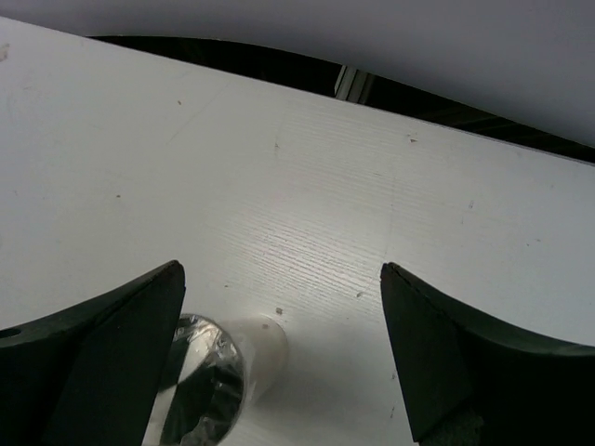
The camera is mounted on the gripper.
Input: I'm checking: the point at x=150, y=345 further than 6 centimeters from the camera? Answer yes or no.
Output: yes
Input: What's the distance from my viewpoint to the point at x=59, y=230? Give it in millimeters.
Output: That's 381 millimeters.
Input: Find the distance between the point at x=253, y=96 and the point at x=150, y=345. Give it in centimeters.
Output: Close to 32.3 centimeters.
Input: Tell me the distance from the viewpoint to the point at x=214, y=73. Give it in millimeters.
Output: That's 396 millimeters.
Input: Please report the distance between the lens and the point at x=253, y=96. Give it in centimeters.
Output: The camera is 38.4 centimeters from the point at x=253, y=96.
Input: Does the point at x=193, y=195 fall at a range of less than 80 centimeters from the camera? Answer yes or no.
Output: yes
